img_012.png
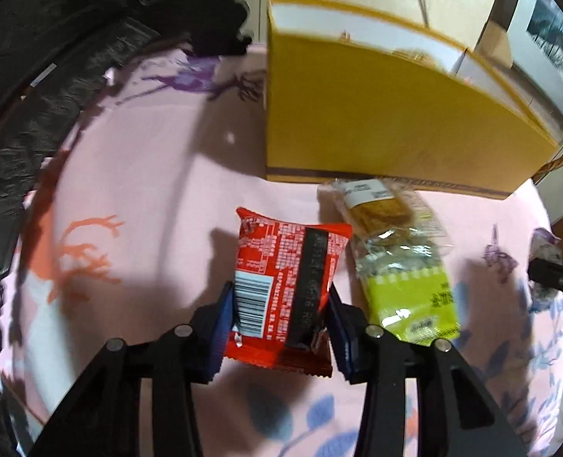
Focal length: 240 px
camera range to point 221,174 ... 19.1 cm
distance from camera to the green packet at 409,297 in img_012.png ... 13.7 cm
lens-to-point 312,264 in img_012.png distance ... 11.1 cm
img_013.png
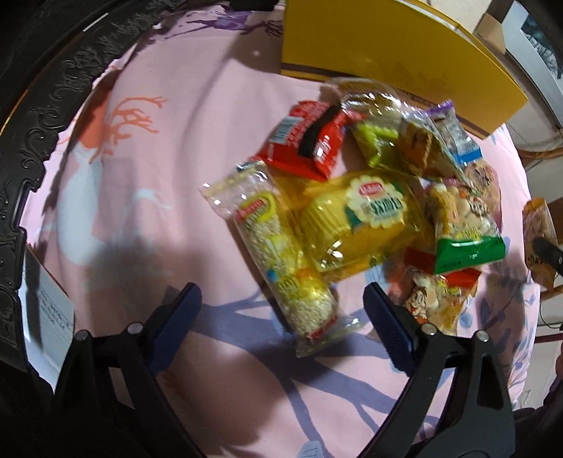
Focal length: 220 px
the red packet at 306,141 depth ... 13.7 cm
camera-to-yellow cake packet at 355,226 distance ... 11.0 cm
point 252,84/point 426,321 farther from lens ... point 252,84
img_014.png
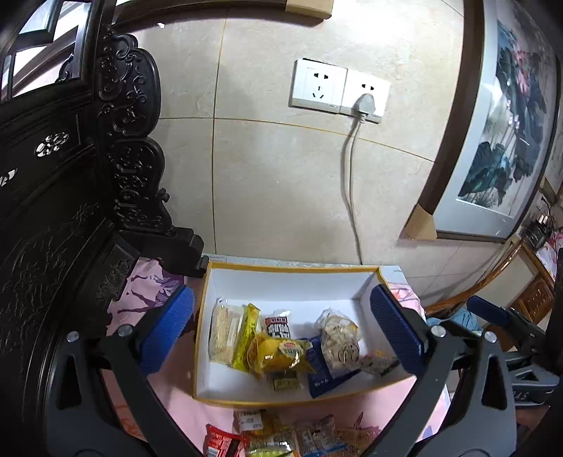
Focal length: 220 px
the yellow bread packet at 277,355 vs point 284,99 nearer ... the yellow bread packet at 277,355
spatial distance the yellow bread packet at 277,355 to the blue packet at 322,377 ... 10.2 cm
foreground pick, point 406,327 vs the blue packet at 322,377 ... point 406,327
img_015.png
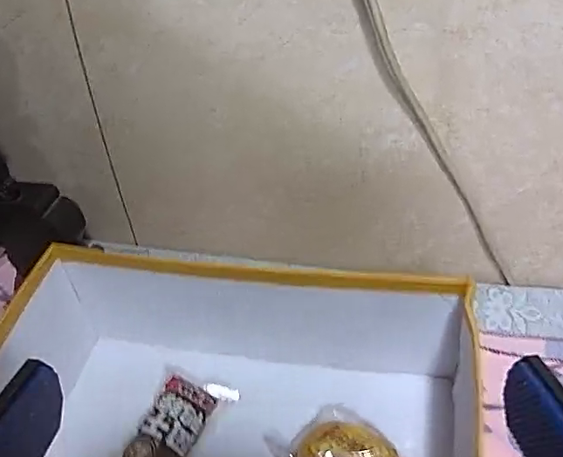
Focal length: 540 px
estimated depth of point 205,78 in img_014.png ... 29.1 cm
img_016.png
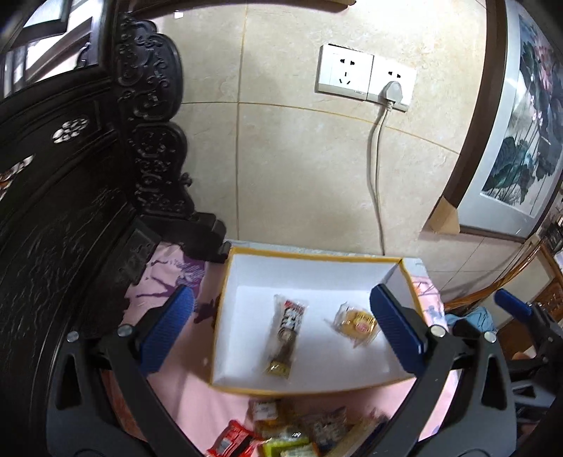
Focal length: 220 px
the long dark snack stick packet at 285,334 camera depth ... 33.7 cm
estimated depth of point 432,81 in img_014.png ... 28.3 cm
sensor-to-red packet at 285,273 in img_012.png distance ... 10.9 cm
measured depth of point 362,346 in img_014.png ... 37.0 cm
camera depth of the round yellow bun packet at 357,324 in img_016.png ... 34.9 cm
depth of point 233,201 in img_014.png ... 44.4 cm
